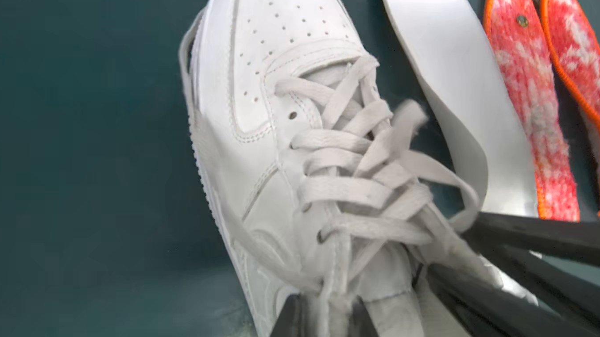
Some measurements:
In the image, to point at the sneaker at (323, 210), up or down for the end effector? Up
